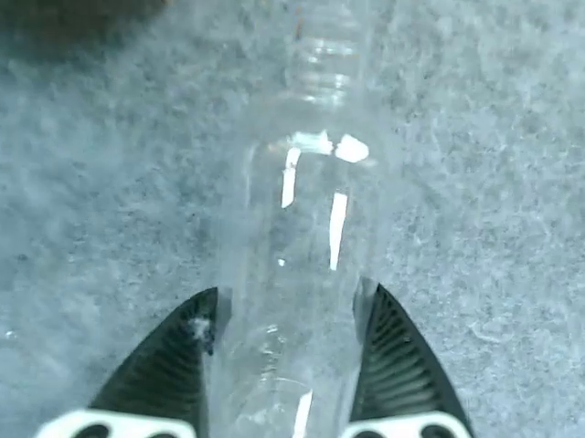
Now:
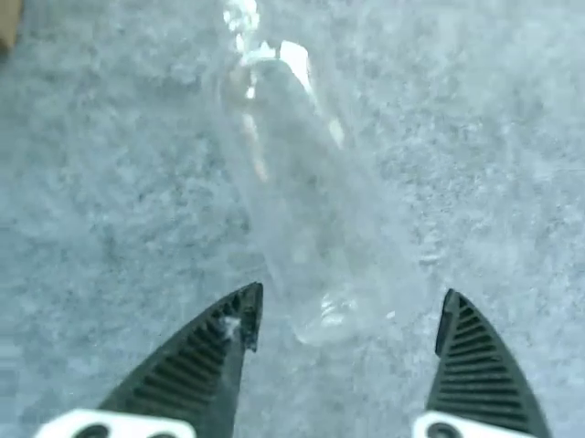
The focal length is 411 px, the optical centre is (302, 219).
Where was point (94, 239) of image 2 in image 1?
[190, 227]
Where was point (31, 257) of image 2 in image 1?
[131, 228]
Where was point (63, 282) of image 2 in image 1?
[153, 258]
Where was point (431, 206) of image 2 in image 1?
[518, 289]
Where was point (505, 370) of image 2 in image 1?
on the gripper
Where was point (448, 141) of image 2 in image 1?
[567, 229]
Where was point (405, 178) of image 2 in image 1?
[505, 254]
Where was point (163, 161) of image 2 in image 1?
[274, 170]
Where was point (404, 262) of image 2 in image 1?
[466, 334]
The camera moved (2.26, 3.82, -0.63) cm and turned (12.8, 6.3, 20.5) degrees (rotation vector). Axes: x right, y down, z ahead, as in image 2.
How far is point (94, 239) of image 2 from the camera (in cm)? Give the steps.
Match in image 1: (190, 227)
Lens distortion: small
With the camera's turn undone = (190, 227) rotated by (-12.8, -6.3, -20.5) degrees = (163, 372)
Disparity in y = 372 - 239 = 133 px
Pixels from centre = 372 - 219 = 153 px
Depth = (focal length * move down - pixels from centre * move ahead) / disparity = (411 * 3.82 - 153 * (-0.63)) / 133 = (1570.02 - (-96.39)) / 133 = 1666.41 / 133 = 12.5 cm
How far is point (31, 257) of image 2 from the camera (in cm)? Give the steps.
Match in image 1: (131, 228)
Lens distortion: small
With the camera's turn undone = (131, 228) rotated by (-12.8, -6.3, -20.5) degrees = (99, 398)
Disparity in y = 398 - 257 = 141 px
Pixels from centre = 398 - 219 = 179 px
Depth = (focal length * move down - pixels from centre * move ahead) / disparity = (411 * 3.82 - 179 * (-0.63)) / 141 = (1570.02 - (-112.77)) / 141 = 1682.79 / 141 = 11.9 cm
